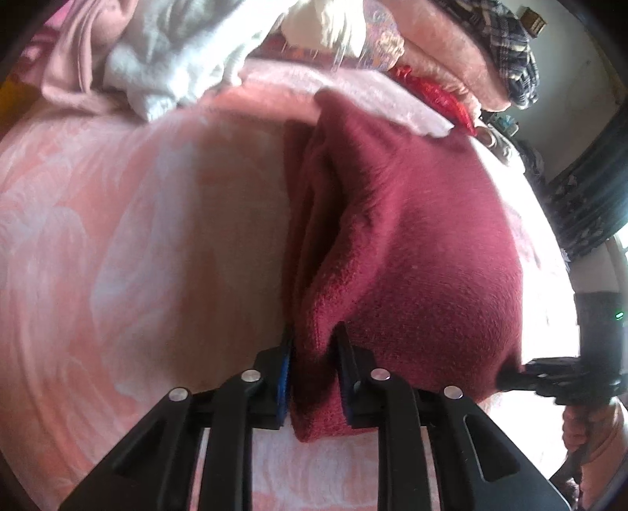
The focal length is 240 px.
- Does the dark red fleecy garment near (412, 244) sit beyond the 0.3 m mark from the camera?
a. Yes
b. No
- b. No
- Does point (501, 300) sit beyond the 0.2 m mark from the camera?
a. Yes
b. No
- b. No
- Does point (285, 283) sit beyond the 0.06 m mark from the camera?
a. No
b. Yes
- b. Yes
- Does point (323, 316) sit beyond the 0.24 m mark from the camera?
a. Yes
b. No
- b. No
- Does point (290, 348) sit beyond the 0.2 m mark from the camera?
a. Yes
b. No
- b. No
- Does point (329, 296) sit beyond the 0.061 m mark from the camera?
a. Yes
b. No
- a. Yes
